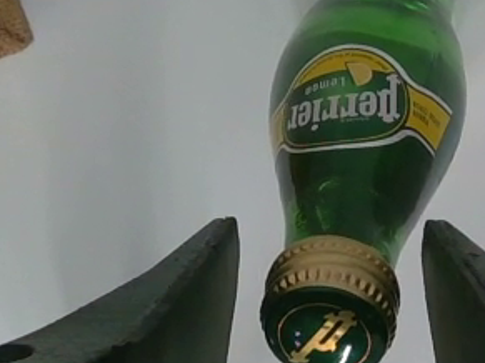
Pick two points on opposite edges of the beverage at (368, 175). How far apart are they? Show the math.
Real size ≈ 4.6 cm
Edges: (277, 172), (439, 179)
Apparent size = √((439 - 277)² + (179 - 172)²) = 162 px
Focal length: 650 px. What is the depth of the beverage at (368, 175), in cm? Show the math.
Distance = focal length × real size / apparent size = 650 × 4.6 / 162 = 18.5 cm
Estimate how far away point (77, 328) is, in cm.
8.4
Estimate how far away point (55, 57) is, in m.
0.316
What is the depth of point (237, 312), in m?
0.379
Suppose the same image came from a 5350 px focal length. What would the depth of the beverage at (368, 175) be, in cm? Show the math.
Distance = focal length × real size / apparent size = 5350 × 4.6 / 162 = 151.9 cm
